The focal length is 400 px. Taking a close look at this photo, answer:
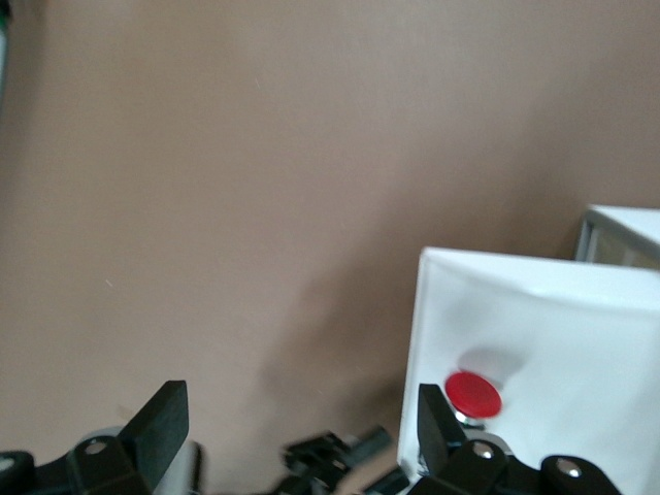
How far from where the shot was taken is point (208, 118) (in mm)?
414

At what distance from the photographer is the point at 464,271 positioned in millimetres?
239

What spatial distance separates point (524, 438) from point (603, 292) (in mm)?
131

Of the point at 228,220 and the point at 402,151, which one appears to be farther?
the point at 228,220

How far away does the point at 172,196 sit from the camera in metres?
0.453

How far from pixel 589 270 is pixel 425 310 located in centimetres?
9.8

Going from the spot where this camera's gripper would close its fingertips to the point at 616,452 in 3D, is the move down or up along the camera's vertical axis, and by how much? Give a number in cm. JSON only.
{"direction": "down", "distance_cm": 7.8}

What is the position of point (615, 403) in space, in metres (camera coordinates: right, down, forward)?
(0.183, 0.100, 0.256)

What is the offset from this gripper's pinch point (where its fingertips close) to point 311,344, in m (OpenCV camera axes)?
(-0.014, 0.055, 0.312)

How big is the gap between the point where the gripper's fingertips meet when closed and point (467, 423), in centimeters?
14.9

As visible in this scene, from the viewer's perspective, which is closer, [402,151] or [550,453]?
[550,453]

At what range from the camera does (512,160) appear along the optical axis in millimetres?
365

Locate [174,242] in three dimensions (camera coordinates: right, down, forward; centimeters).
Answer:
(-18.7, -0.7, 47.3)

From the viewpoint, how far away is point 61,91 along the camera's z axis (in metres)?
0.440

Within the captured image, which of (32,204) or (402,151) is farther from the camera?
(32,204)

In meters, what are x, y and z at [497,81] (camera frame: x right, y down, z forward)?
(0.145, -0.147, 0.347)

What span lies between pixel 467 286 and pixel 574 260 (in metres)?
0.196

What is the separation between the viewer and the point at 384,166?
0.392 m

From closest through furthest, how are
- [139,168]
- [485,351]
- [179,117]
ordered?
[485,351]
[179,117]
[139,168]

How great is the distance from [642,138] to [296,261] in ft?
1.120

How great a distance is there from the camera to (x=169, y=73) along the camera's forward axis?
0.408m

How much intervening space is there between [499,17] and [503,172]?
13.1 cm

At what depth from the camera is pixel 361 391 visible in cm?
48.2

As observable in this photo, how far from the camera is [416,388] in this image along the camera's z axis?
0.953ft

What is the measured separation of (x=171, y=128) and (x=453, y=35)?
29.5 centimetres

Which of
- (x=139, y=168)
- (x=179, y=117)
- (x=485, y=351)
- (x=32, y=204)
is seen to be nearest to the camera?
(x=485, y=351)

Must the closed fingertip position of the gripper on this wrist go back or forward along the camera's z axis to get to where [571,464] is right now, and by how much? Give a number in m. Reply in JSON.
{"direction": "back", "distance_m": 0.068}
